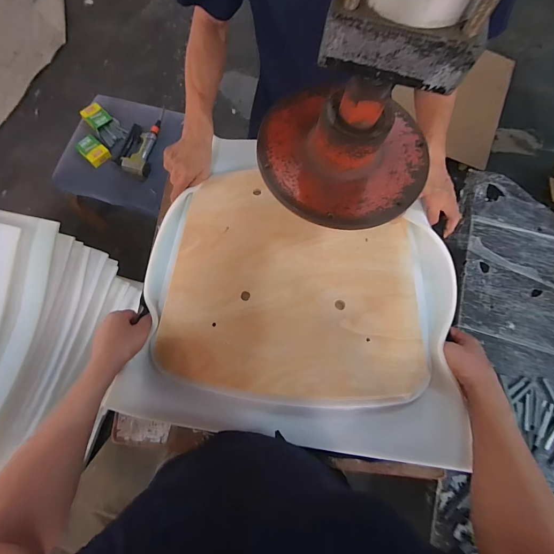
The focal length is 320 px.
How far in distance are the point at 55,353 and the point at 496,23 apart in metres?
1.261

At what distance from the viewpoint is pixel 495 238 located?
112.4cm

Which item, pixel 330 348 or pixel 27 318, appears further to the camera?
pixel 27 318

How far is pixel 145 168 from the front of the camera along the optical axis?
1118 millimetres

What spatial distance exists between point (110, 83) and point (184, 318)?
2.355 m

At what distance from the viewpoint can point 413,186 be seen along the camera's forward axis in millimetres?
273

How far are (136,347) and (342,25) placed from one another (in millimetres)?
503

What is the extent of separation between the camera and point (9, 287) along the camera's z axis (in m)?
0.711

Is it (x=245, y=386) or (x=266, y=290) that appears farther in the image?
(x=266, y=290)

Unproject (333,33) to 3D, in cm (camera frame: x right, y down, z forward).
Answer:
(2.7, -12.1, 15.8)

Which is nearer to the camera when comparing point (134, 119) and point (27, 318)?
point (27, 318)

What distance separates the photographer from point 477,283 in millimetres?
1065

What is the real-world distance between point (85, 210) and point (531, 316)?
6.243 ft

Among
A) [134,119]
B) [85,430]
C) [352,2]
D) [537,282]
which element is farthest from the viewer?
[134,119]

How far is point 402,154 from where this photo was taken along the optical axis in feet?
0.923

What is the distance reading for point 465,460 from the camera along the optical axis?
0.524 m

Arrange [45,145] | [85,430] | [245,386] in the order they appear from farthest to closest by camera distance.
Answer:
1. [45,145]
2. [245,386]
3. [85,430]

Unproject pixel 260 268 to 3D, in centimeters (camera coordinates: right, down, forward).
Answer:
(-3.2, -1.7, 60.0)

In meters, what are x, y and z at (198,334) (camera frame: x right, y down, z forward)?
(-0.137, 0.098, 0.551)

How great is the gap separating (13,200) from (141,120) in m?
1.247

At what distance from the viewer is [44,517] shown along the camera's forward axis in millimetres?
345

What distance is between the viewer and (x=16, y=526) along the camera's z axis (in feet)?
1.050

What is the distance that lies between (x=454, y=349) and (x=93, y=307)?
1034 mm
